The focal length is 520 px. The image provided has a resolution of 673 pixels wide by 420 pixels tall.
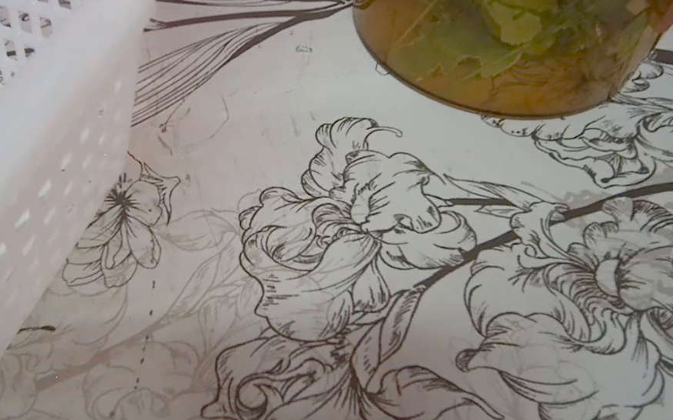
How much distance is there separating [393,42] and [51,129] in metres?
0.19

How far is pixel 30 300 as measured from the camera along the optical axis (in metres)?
0.16

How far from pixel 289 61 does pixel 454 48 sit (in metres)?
0.08

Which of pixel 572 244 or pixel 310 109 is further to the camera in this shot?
pixel 310 109

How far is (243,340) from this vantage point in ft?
0.59

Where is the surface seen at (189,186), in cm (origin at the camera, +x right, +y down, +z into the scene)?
(-6.3, -0.9, 21.3)

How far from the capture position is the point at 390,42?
0.26 m

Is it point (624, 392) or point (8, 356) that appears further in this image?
point (624, 392)

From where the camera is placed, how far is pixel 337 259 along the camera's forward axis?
20.5cm

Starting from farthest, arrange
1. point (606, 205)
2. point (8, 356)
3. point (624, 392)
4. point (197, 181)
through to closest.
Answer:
point (606, 205) → point (197, 181) → point (624, 392) → point (8, 356)

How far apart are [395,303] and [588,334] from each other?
6.6 centimetres

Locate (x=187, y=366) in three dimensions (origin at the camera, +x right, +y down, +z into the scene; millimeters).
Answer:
(-52, 50, 173)

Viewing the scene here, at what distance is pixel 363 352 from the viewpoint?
0.612 feet

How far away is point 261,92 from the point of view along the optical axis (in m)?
0.25

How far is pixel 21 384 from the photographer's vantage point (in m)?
0.16

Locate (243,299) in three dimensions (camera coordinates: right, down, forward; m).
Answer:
(-0.035, 0.030, 0.189)

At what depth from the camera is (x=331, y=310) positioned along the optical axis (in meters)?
0.19

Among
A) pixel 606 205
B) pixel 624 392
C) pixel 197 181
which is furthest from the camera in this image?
pixel 606 205

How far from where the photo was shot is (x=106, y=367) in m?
0.17

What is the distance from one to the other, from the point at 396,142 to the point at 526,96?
0.06 metres

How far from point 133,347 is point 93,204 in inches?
2.08

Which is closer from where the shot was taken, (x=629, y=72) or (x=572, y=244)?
(x=572, y=244)

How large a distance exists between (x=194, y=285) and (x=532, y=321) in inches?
4.79
